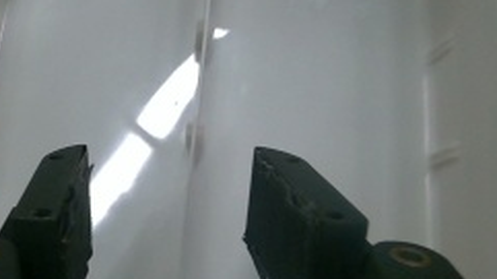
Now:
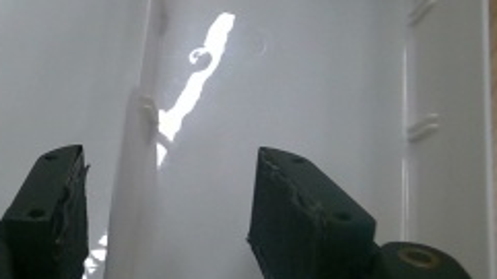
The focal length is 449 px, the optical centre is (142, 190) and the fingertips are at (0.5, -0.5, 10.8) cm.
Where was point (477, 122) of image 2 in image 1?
[496, 152]
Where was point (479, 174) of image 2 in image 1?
out of view
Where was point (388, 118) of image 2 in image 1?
[412, 146]
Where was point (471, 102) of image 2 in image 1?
[490, 134]
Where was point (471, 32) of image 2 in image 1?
[487, 72]
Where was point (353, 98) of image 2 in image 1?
[380, 126]
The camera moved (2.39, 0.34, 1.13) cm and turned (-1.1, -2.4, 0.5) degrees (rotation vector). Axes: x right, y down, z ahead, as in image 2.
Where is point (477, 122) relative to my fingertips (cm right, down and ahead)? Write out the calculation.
In image 1: (496, 152)
Lens distortion: small
Without the rotation = (496, 152) rotated by (1.1, 2.4, -0.5) degrees = (528, 139)
Shift in x = 528 - 477 = 51 px
Pixels from centre = 528 - 142 = 386 px
Depth = (focal length * move right - pixels from centre * move ahead) / shift = (449 * 2.39 - 386 * 1.13) / 51 = (1073.11 - 436.18) / 51 = 636.93 / 51 = 12.5 cm
Right of the camera ≈ 9.5 cm
Down from the camera ≈ -1.9 cm
Offset = (right, down, depth) - fingertips = (9.5, -1.9, 12.5) - (0.5, -0.5, 10.8) = (9.0, -1.4, 1.7) cm
Between the fingers? no
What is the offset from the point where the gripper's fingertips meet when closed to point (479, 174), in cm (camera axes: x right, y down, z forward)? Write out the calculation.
In image 1: out of view, so can't triangulate
Depth by eye ≈ 12.1 cm
Right of the camera = (x - centre x) * depth / focal length = (479 - 142) * 12.1 / 449 = 9.1 cm
Down from the camera = (y - centre y) * depth / focal length = (174 - 190) * 12.1 / 449 = -0.4 cm
Offset = (right, down, depth) - fingertips = (9.1, -0.4, 12.1) - (0.5, -0.5, 10.8) = (8.6, 0.1, 1.3) cm
Between the fingers? no
